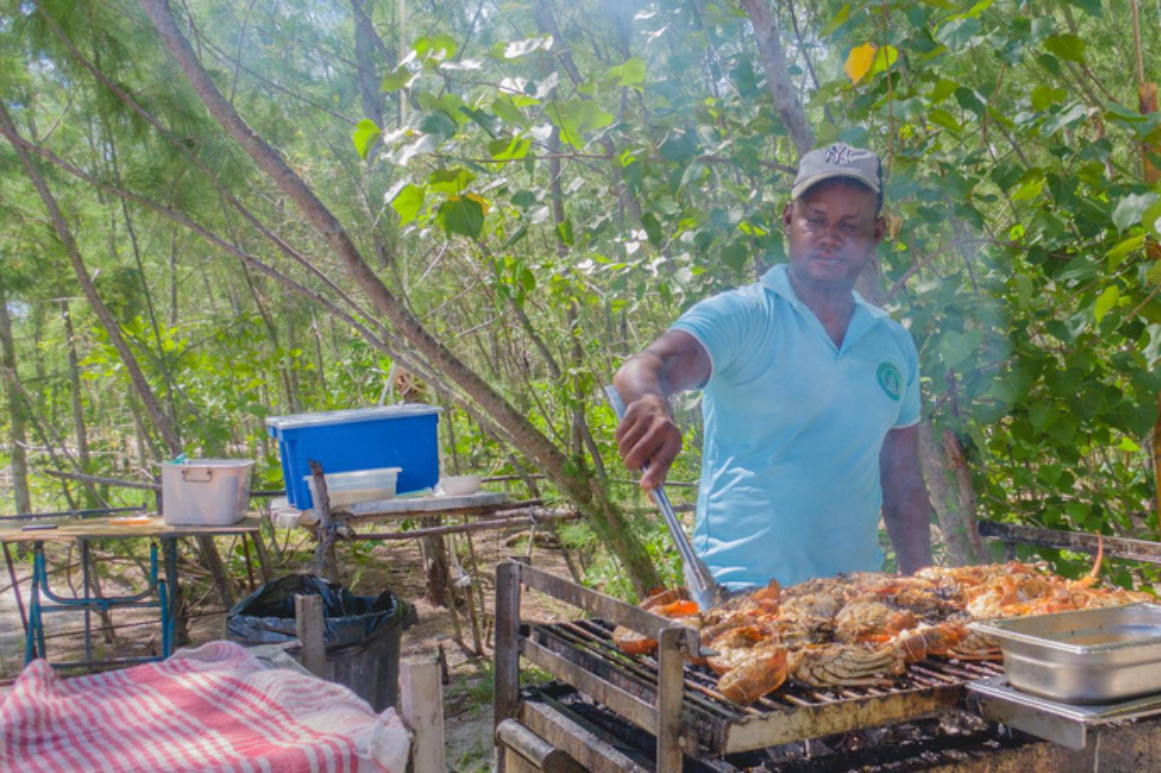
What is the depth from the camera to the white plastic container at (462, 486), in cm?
538.5
